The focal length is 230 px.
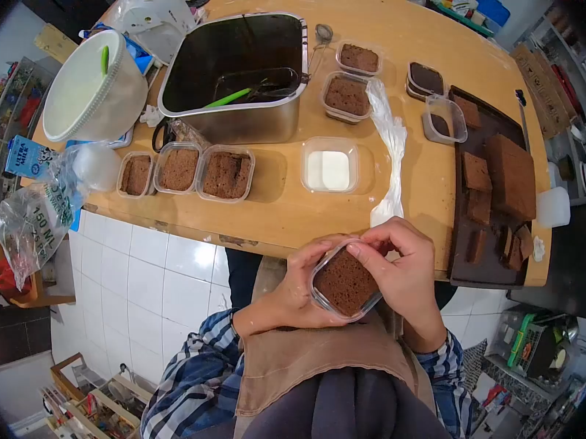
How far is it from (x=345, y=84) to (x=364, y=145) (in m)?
0.10

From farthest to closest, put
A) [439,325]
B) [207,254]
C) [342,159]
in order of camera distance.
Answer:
[207,254]
[342,159]
[439,325]

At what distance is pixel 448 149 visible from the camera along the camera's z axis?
12.19 inches

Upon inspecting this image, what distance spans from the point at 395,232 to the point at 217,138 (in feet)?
0.95

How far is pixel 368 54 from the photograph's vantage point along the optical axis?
29.0cm

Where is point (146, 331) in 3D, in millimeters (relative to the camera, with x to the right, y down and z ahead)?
(-907, 700, 1050)

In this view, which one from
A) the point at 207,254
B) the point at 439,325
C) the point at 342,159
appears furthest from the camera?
the point at 207,254

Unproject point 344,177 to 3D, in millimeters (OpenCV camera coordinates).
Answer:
(74, -59, 313)

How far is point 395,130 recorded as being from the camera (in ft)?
0.86

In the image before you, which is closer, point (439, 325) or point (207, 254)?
point (439, 325)

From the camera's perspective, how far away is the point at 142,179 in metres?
0.29

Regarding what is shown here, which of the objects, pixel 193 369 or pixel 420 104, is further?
pixel 420 104

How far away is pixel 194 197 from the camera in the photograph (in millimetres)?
330

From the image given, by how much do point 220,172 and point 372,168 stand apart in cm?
21.8

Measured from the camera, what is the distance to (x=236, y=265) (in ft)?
1.72

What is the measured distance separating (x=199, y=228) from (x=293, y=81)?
0.28 meters

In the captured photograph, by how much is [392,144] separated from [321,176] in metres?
0.11

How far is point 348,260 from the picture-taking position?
0.23 meters

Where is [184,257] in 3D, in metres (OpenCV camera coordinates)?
(-0.571, 0.197, 1.075)

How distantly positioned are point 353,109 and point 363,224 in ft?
0.55

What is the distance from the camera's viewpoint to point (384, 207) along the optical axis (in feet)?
0.87

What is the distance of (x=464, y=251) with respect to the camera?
278mm
